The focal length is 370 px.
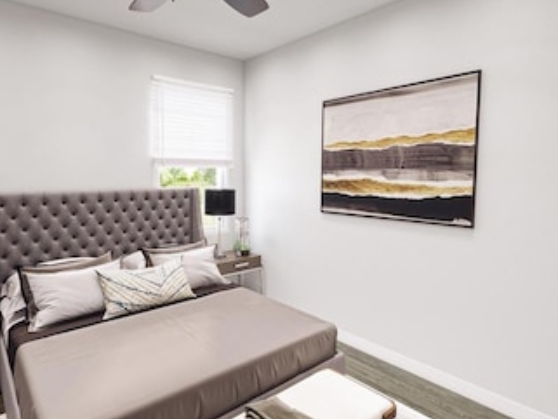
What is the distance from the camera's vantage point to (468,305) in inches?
119

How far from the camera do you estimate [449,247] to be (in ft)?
10.2

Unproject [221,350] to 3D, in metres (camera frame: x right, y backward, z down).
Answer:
(-0.35, -1.98, 0.76)

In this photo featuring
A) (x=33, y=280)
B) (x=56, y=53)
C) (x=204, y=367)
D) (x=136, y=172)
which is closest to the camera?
(x=204, y=367)

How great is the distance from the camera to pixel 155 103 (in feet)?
11.6

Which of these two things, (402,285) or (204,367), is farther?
(402,285)

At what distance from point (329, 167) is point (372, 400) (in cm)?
213

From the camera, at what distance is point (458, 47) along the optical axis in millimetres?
3016

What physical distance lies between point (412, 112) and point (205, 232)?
7.31 feet

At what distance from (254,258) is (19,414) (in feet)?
8.85

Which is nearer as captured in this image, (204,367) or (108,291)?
(204,367)

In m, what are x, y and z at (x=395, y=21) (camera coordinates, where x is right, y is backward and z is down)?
(0.79, -3.28, -1.44)

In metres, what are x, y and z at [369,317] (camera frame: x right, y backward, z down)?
(0.68, -3.54, 0.95)

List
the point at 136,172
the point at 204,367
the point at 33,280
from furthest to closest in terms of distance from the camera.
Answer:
1. the point at 136,172
2. the point at 33,280
3. the point at 204,367

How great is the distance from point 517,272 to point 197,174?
2.81 meters

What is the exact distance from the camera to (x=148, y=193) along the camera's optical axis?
340cm

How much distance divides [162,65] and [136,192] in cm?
130

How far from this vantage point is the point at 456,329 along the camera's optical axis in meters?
3.08

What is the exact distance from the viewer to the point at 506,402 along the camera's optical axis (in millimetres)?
2875

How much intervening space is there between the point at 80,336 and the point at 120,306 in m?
0.39

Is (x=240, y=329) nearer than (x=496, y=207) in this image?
Yes

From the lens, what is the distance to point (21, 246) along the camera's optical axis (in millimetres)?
2496

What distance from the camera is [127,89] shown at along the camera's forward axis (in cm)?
328
